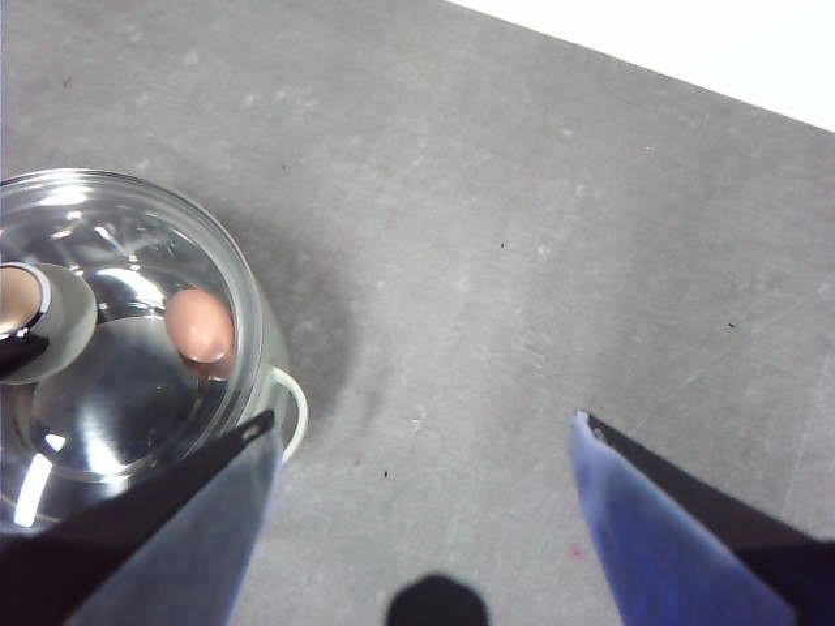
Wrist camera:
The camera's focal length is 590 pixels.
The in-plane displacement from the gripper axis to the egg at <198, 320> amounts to 16 cm left and 8 cm down.
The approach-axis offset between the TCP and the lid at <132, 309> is 32 cm.
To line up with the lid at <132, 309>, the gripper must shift left.
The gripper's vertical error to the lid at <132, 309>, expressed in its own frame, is 9 cm down.
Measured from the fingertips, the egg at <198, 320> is 32 cm away.
